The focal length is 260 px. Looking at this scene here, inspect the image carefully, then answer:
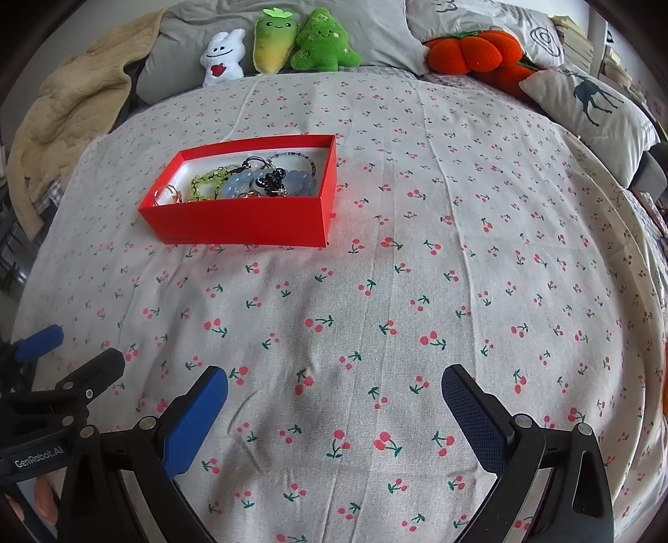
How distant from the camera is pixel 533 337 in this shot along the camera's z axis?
160mm

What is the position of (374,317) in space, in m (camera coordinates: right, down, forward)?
(0.027, 0.016, 0.175)

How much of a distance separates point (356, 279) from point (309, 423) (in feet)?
0.34

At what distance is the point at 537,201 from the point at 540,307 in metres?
0.16

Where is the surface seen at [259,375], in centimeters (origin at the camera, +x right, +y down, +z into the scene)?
(-5.1, 5.4, 16.0)

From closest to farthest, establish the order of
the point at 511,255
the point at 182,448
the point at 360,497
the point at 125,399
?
the point at 182,448 → the point at 360,497 → the point at 125,399 → the point at 511,255

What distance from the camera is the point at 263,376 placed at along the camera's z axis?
16.0 cm

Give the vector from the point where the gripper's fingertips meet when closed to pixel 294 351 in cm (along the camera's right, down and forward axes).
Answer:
(-2.8, 0.2, 3.9)

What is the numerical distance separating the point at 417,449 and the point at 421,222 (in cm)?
18.4

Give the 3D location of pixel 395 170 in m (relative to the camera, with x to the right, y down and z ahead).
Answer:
(0.065, -0.133, 0.250)

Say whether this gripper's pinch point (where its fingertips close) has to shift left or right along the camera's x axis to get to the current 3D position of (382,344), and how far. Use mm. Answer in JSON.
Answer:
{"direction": "right", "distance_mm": 30}

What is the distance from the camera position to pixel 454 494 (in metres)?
0.11

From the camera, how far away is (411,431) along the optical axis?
135 millimetres

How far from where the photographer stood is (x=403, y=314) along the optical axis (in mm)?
176

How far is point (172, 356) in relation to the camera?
0.537 ft

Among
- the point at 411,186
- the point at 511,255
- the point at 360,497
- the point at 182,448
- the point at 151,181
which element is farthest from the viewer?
the point at 151,181

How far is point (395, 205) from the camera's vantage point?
23.2cm

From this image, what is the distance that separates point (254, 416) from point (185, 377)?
60mm

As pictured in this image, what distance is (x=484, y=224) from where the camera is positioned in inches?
8.55

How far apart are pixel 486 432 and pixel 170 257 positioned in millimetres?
271

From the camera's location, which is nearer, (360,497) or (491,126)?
(360,497)

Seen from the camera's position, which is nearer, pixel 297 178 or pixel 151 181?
pixel 297 178

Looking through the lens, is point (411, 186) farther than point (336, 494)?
Yes

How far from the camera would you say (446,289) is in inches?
7.19

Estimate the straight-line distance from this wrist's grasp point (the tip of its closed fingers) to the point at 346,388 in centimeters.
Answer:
3.2

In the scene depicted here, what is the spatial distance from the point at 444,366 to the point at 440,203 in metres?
0.16

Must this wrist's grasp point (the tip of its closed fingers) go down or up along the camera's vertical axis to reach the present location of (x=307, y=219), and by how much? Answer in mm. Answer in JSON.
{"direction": "up", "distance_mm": 92}
